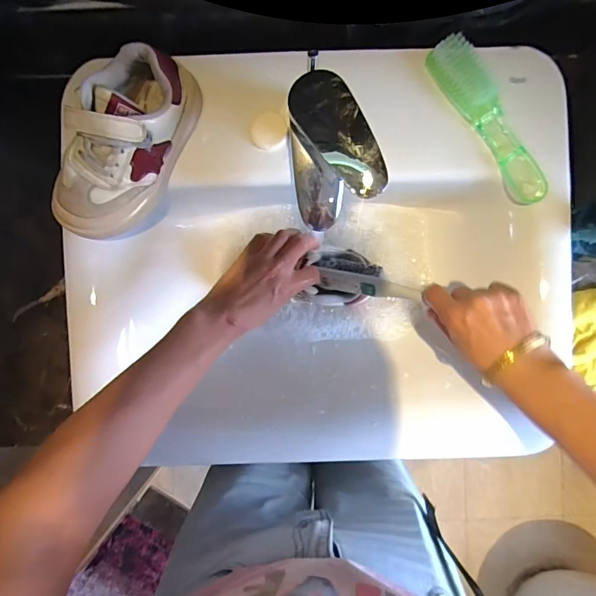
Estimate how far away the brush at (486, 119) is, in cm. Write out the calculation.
Edges: (440, 42), (541, 200)
True span across the view ≈ 19.4 cm
Span in the image = √((541 − 440)² + (200 − 42)²) = 188 px
Focal length ≈ 400 px
Depth = focal length × true span / span in the image = 400 × 19.4 / 188 = 41.3 cm
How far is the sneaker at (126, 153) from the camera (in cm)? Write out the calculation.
Edges: (149, 45), (81, 237)
True span across the view ≈ 19.5 cm
Span in the image = √((149 − 81)² + (237 − 45)²) = 204 px
Depth = focal length × true span / span in the image = 400 × 19.5 / 204 = 38.2 cm
